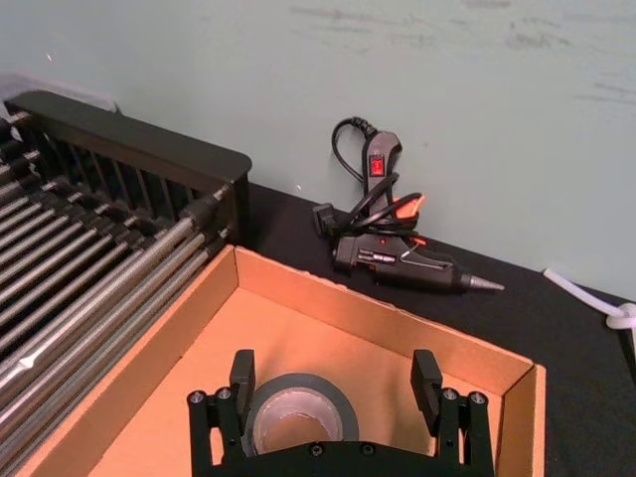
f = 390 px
Q: Find the silver tape. Give the pixel, then the depth in centimeters.
A: (295, 417), 22cm
Q: Is distance camera to point (425, 85) smaller than 10cm?
A: No.
Q: What is the depth value of point (493, 398)? I need it in centimeters. A rough figure will do.
A: 23
